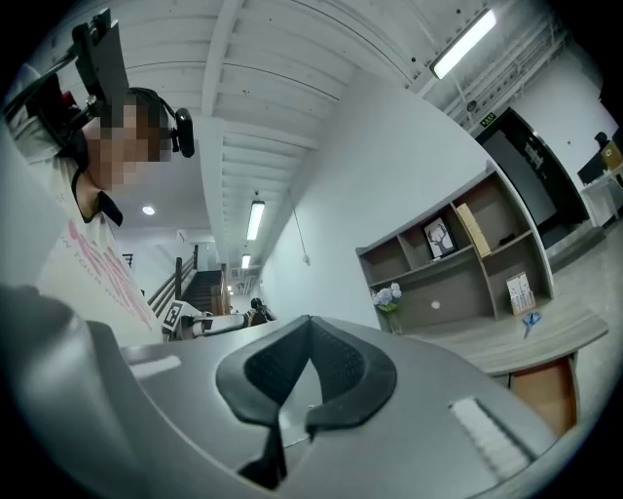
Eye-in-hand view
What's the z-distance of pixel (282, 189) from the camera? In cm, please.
243.7 centimeters.
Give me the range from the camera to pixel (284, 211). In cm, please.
263.2 centimeters.
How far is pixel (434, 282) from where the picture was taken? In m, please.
0.654 meters.
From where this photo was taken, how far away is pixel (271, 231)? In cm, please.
347.3 centimeters.
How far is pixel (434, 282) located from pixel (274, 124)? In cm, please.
205.2 centimeters.
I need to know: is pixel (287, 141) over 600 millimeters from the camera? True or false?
True.
